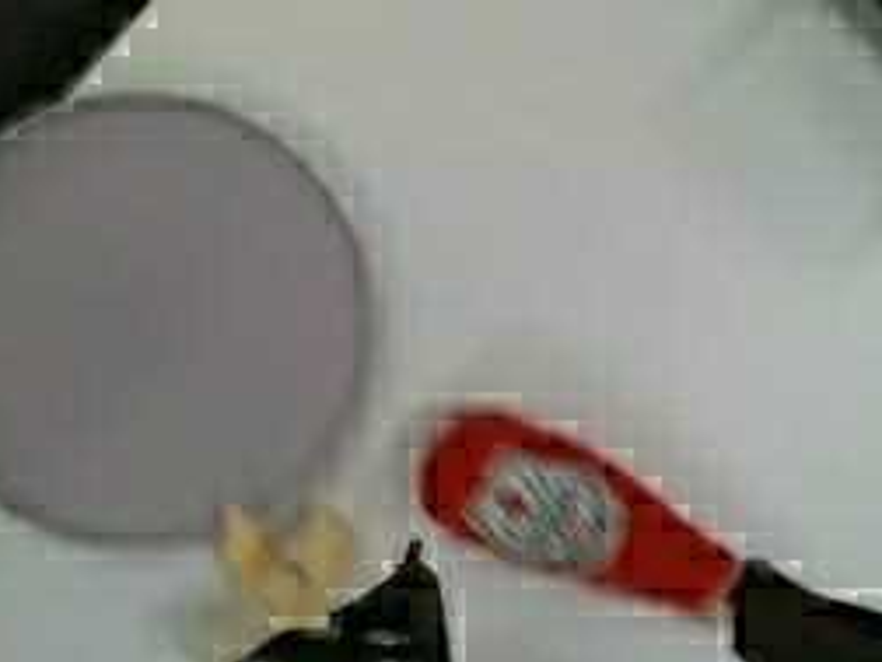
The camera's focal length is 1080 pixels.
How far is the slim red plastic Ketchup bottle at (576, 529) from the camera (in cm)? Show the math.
True span ≈ 6.3 cm
Opposite edges: (559, 572), (603, 461)
Span in the image = sqrt((603 - 559)^2 + (572 - 461)^2) = 119 px
Depth = focal length * true span / span in the image = 1080 * 6.3 / 119 = 57.2 cm
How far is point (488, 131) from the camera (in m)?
0.590
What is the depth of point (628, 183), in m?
0.594
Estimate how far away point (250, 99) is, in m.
0.576
